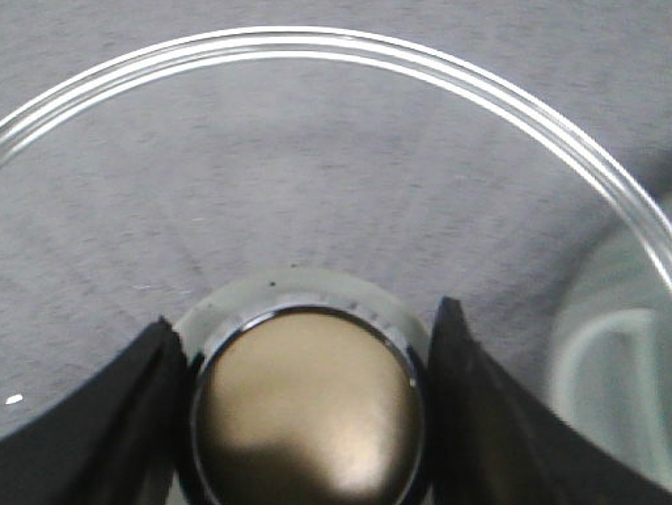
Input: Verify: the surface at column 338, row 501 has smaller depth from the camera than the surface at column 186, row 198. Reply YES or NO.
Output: YES
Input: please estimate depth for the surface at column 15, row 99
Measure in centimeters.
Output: 38.6 cm
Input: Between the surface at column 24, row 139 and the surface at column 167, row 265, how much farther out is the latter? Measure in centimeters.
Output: 19.4 cm
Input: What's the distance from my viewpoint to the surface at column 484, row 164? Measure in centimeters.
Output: 38.4 cm
